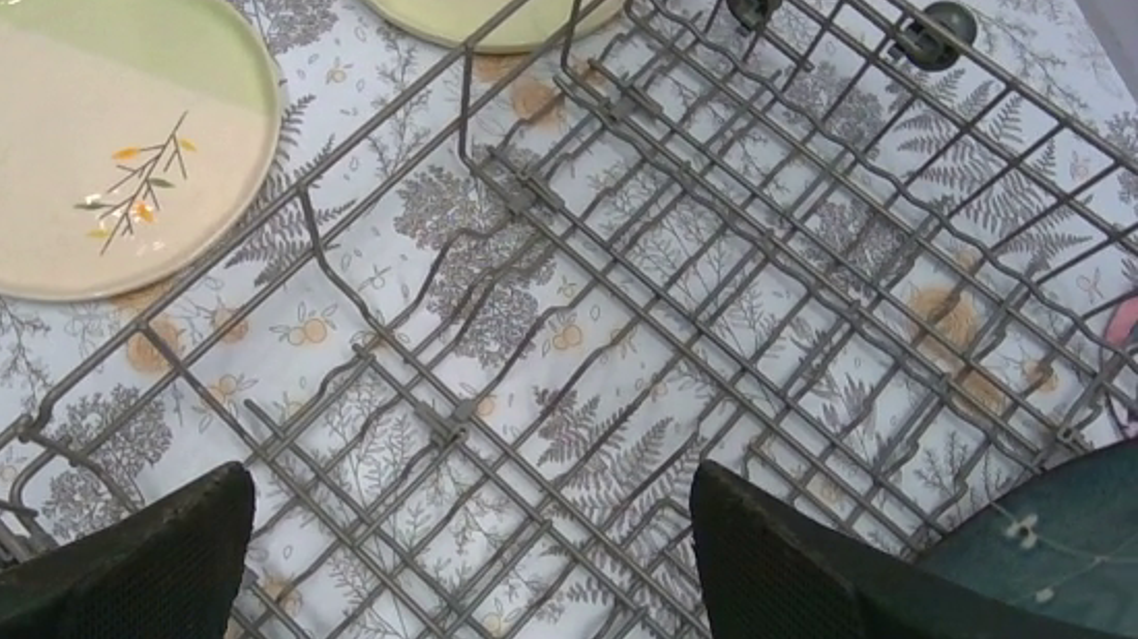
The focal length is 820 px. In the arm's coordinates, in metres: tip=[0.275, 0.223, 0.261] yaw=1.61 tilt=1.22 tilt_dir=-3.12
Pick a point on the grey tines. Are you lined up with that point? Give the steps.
Grey tines: pixel (642, 284)
Going straight down, the gripper lands at: (446, 593)
Offset right in the image ≈ 0.100 m
Offset up in the image ≈ 0.159 m
Image right, in the arm's axes = (cos(yaw), sin(yaw)) = (cos(1.61), sin(1.61)) = (-0.039, 0.999)
Image up, in the arm's axes = (-sin(yaw), cos(yaw)) = (-0.999, -0.039)
Move = offset right × image right + offset up × image up = 0.100 × (-0.039, 0.999) + 0.159 × (-0.999, -0.039) = (-0.163, 0.094) m
Target = tip + move = (0.275, 0.223) + (-0.163, 0.094) = (0.112, 0.317) m
Length of the move = √((-0.163)² + 0.094²) = 0.188 m
Lined up (within 0.02 m)? 0.188 ≥ 0.02, so no
